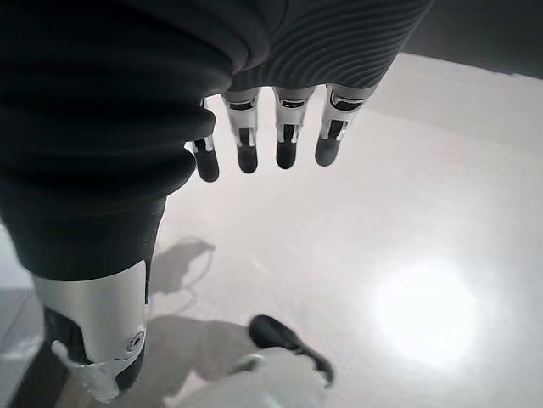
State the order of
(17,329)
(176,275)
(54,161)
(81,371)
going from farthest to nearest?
(176,275) > (17,329) > (81,371) > (54,161)

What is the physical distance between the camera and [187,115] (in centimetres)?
6.3

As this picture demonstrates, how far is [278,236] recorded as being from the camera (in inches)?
24.51

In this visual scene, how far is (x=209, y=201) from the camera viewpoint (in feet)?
2.23

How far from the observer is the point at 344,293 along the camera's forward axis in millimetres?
565

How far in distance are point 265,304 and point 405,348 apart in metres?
0.29

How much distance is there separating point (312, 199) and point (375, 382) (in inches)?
15.55

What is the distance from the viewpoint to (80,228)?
0.06 meters

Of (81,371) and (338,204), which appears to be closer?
(81,371)

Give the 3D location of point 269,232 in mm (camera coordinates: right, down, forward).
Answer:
(3, 66, 629)

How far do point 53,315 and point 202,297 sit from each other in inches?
23.57

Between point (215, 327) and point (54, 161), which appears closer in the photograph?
point (54, 161)

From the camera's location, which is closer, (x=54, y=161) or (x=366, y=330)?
(x=54, y=161)

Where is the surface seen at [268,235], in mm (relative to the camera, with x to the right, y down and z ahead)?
(1, 74, 628)

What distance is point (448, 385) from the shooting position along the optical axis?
1.626ft

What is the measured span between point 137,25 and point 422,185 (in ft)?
2.17

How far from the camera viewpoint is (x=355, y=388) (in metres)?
0.52

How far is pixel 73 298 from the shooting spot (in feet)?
0.22

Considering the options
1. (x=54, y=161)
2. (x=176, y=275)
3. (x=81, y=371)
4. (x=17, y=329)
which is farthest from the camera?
(x=176, y=275)

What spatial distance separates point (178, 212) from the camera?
2.255 feet

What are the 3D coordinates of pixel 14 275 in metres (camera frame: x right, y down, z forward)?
(-0.434, 0.121, 0.443)

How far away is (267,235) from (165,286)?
28.8 centimetres

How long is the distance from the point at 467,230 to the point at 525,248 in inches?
4.50
